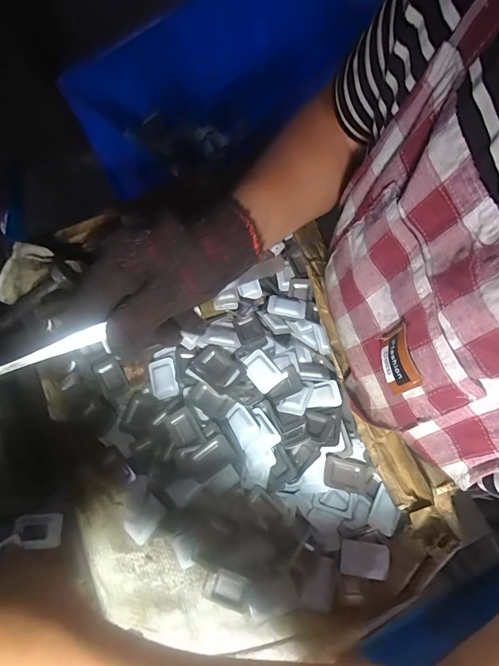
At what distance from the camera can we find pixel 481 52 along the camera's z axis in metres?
0.193

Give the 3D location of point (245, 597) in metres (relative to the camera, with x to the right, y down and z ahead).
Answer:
(-0.003, 0.214, 0.257)

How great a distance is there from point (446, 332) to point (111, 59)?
29.97 inches

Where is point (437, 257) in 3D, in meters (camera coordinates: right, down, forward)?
(0.118, -0.046, 0.219)

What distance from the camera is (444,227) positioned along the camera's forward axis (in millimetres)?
214

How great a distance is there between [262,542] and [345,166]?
1.141 feet

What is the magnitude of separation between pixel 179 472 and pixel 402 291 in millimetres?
231

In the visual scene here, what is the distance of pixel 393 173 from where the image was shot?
0.802 feet

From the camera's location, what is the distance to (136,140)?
0.775 meters

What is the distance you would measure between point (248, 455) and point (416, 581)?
0.166m

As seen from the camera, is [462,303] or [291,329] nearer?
[462,303]

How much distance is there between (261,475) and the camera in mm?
283

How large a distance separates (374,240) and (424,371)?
9.8cm

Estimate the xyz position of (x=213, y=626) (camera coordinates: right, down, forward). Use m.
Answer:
(-0.029, 0.235, 0.253)

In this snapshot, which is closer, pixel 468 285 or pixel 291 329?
pixel 468 285

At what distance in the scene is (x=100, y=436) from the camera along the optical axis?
32.1 cm

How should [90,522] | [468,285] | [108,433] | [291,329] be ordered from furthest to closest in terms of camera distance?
1. [291,329]
2. [108,433]
3. [90,522]
4. [468,285]

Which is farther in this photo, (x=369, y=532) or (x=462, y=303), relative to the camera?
(x=369, y=532)

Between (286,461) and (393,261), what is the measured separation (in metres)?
0.177

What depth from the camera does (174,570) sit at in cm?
27.6

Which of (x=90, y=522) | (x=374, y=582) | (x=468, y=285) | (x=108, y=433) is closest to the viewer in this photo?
(x=468, y=285)

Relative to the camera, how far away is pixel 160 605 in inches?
10.30

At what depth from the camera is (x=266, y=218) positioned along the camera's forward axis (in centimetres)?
30.4
